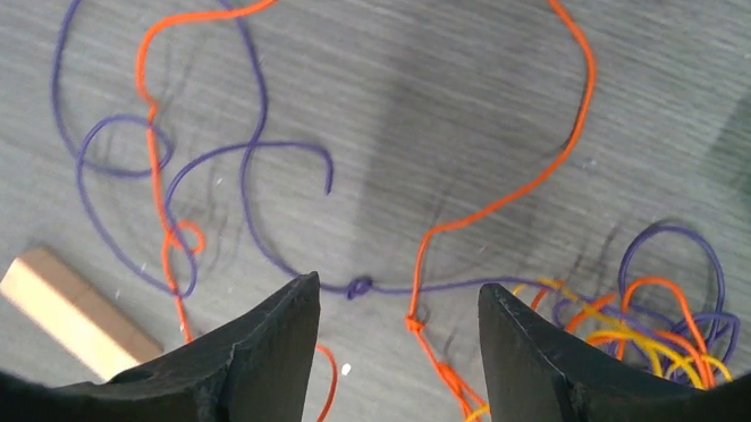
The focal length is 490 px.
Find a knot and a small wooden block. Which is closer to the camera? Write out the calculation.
Knot: pixel (362, 284), depth ≈ 19.9 cm
Small wooden block: pixel (55, 296), depth ≈ 22.0 cm
Depths: 19.9 < 22.0
Closer to the camera: knot
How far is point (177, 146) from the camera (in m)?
0.20
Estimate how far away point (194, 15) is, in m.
0.17
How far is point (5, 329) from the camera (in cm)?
25.6
